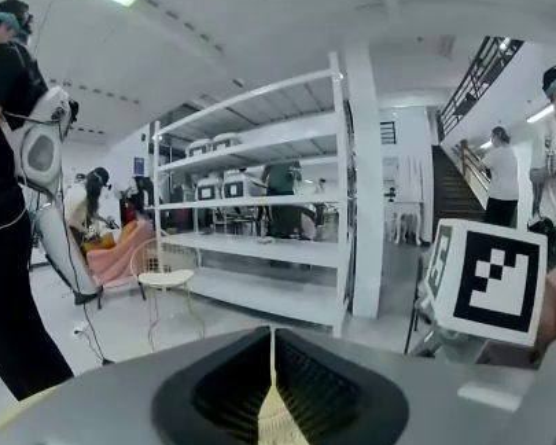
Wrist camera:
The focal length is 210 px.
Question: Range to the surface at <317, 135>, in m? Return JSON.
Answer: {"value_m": 1.292}

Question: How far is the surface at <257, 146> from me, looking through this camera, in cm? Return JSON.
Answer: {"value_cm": 150.0}

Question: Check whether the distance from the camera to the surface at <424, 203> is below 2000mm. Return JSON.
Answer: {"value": false}

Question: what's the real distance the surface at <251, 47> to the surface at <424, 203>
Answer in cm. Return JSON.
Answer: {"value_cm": 354.4}

